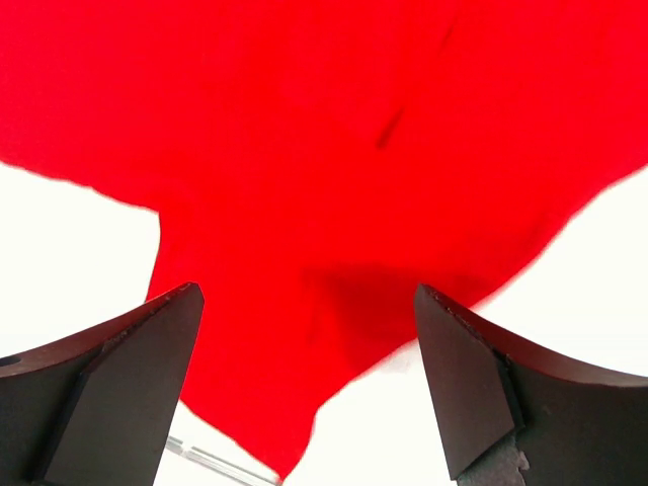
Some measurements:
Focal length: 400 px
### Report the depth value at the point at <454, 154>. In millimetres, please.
Approximately 204 mm.

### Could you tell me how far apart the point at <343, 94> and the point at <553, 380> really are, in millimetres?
Approximately 182 mm.

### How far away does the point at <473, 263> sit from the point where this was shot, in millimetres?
Approximately 217 mm.

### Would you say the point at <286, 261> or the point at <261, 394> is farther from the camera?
The point at <261, 394>.

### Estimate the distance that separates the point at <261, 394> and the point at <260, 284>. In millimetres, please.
Approximately 89 mm.

